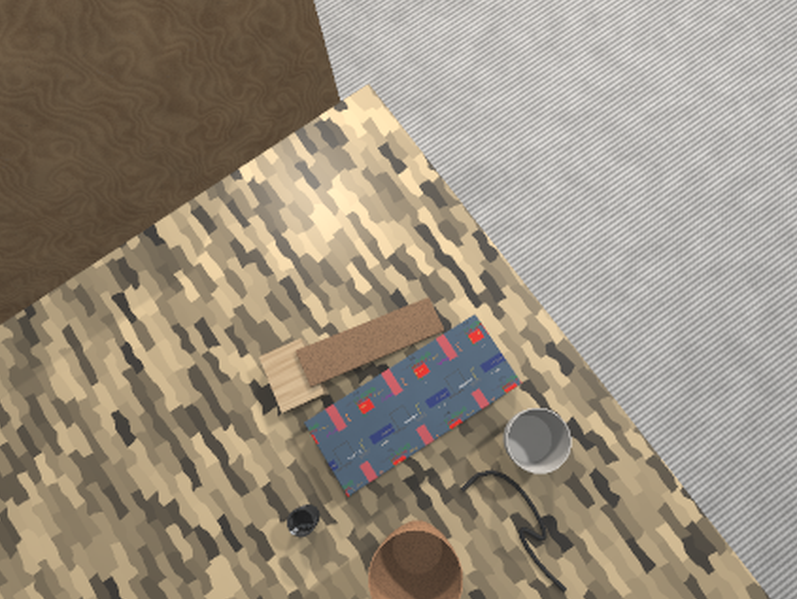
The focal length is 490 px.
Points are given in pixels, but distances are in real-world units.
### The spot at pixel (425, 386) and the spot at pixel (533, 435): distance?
Approximately 14 cm.

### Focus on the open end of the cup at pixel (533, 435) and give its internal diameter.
Approximately 6 cm.

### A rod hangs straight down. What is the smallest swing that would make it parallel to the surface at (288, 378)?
Approximately 90°.

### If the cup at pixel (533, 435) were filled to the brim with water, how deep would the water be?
Approximately 5 cm.

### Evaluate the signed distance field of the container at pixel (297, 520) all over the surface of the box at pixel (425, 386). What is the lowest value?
Approximately 4 cm.

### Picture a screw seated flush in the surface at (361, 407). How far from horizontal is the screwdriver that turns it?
Approximately 90°.

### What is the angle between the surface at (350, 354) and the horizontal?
Approximately 10°.

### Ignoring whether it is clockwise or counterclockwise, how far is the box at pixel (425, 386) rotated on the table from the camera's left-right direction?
Approximately 32°.

